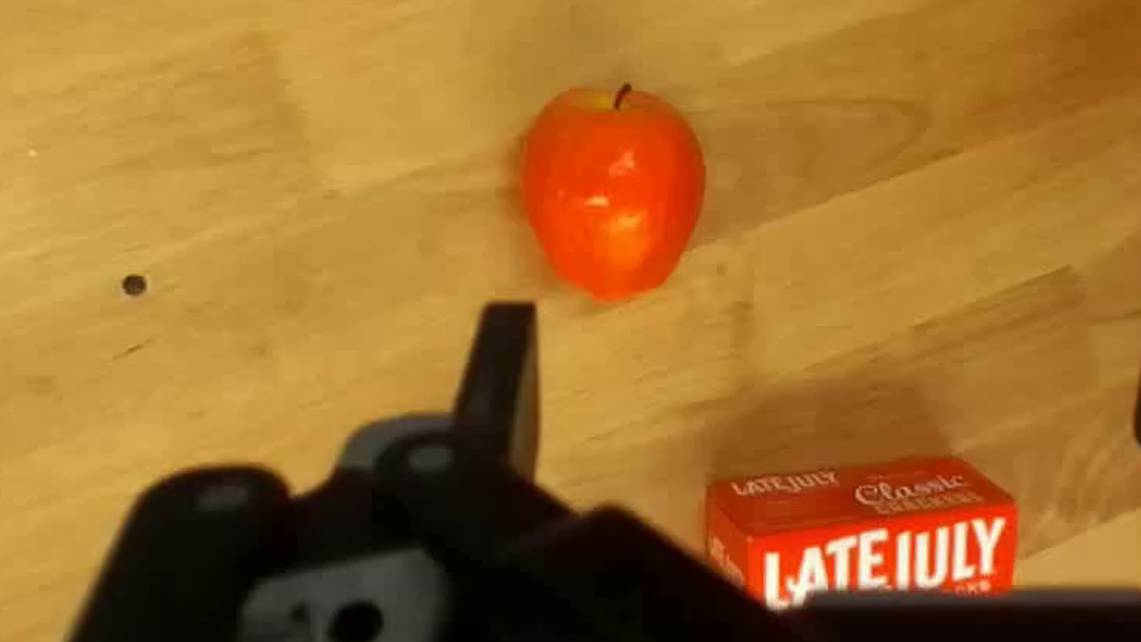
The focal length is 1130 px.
Could you tell me the width of the red-orange apple seen at (614, 193) in metres? Number only.
0.080
Length of the straight line joining the red-orange apple seen at (614, 193) and the red cracker box seen at (875, 533) in metres? Number only.
0.203
What's the camera depth reading for the red cracker box seen at (875, 533) in metres? Number only.
0.508
Give me the range from the camera to the red-orange apple seen at (614, 193). Measure in metres. Number only.
0.434
